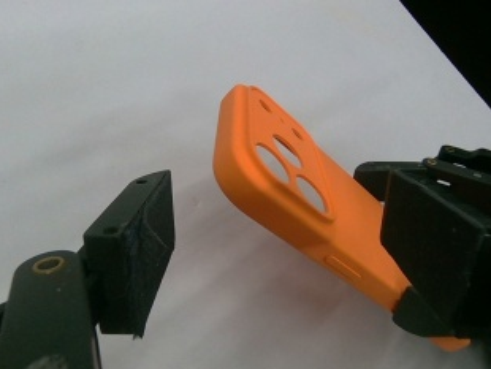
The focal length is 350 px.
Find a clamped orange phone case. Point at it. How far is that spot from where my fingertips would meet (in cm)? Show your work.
Where the fingertips would meet: pixel (274, 196), depth ≈ 11.2 cm
Clamped orange phone case: pixel (301, 209), depth ≈ 11.0 cm
Ahead = object depth - fingertip depth = 11.0 - 11.2 = -0.2 cm
Right of the fingertips ≈ 0.9 cm
Down from the fingertips ≈ 0.4 cm
Straight-line distance = √(ahead² + right² + down²) = √((-0.2)² + 0.9² + 0.4²) = 1.0 cm
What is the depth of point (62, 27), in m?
0.207
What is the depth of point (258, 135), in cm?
12.0
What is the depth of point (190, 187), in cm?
20.2
